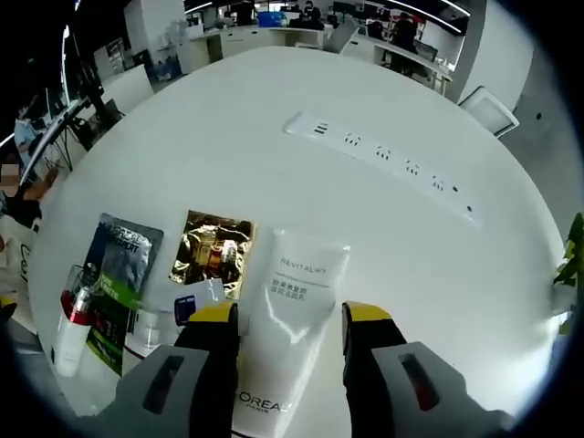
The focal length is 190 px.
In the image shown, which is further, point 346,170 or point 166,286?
point 346,170

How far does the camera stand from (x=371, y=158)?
0.667ft

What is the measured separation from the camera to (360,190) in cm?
18.0

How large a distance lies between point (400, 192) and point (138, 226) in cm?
27.6

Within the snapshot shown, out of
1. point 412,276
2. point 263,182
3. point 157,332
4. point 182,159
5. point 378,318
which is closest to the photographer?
point 378,318

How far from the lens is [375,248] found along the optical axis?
0.150 metres

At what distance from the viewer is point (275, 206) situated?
169mm

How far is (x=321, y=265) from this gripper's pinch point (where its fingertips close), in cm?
2.9

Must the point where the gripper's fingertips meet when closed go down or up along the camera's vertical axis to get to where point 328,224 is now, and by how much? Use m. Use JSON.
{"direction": "up", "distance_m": 0.051}

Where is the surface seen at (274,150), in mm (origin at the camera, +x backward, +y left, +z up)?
(-206, 17, 78)

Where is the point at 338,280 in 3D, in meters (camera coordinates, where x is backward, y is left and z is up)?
(-0.137, -0.038, -0.046)

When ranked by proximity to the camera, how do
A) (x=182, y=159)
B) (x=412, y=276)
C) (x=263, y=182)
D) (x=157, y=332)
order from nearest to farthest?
1. (x=157, y=332)
2. (x=412, y=276)
3. (x=263, y=182)
4. (x=182, y=159)

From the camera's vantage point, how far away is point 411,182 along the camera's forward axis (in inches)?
7.39

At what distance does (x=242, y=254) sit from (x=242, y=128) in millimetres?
171

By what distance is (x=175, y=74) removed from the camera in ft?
7.549

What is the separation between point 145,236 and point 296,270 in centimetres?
14.5

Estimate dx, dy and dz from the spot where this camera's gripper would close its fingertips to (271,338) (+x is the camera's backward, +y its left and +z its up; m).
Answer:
(0.012, 0.024, -0.028)

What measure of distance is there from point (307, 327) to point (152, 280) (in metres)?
0.133

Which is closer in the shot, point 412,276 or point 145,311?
point 145,311

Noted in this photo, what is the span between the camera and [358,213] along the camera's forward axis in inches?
6.55

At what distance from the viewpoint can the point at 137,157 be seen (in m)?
0.212

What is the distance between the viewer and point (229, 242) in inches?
5.89

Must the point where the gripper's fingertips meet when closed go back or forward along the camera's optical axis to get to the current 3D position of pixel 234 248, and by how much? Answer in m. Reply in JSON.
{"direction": "forward", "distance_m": 0.020}

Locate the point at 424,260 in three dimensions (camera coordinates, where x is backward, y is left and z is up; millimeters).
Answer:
(-143, -125, -37)

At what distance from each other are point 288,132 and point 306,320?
20.5 centimetres

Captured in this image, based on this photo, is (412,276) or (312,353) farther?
(412,276)

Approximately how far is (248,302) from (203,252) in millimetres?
54
